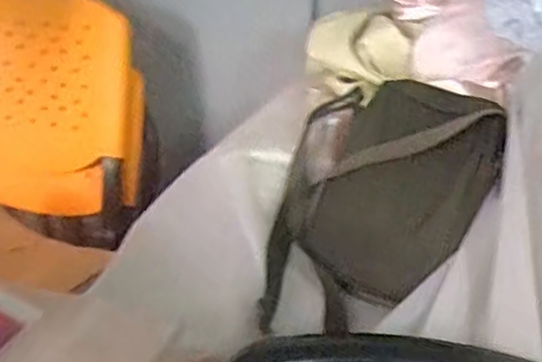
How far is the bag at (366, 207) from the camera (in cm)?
67.3
